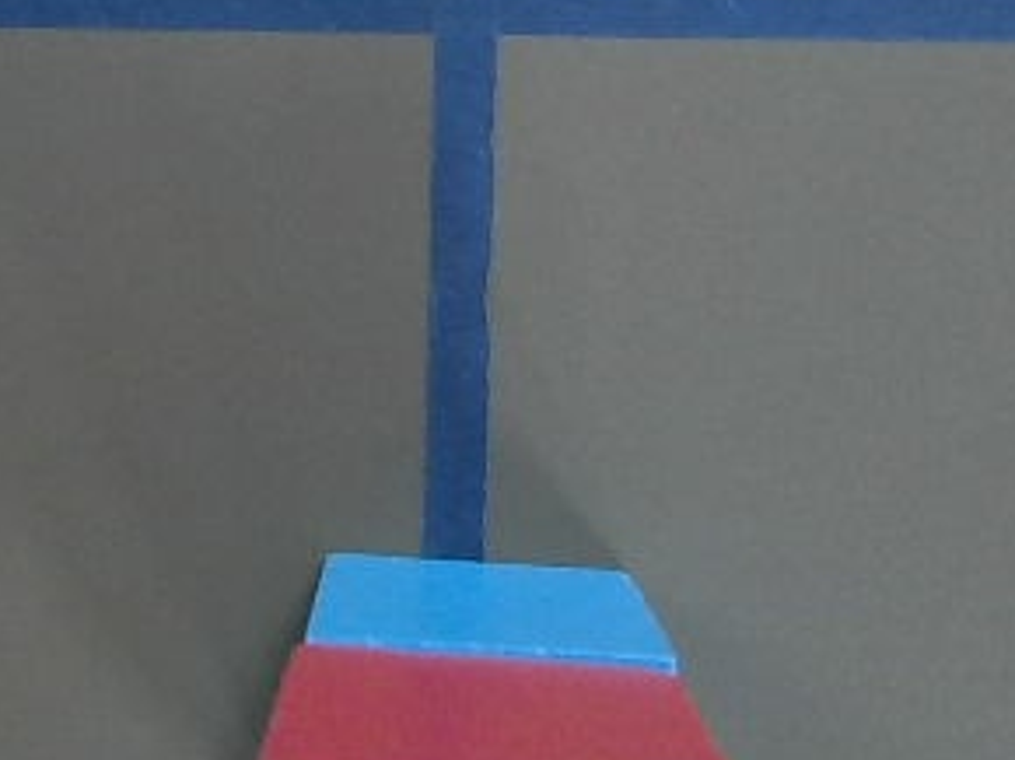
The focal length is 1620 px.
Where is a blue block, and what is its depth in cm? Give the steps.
Location: (414, 604)
Endpoints: (315, 596), (657, 622)
Apparent size = √((657 − 315)² + (622 − 596)²) = 343 px
True size ≈ 4.9 cm
Depth = focal length × true size / apparent size = 1620 × 4.9 / 343 = 23.1 cm
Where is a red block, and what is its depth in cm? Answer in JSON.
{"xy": [369, 723], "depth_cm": 18.2}
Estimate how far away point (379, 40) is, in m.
0.259
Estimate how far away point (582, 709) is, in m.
0.195
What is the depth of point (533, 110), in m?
0.258
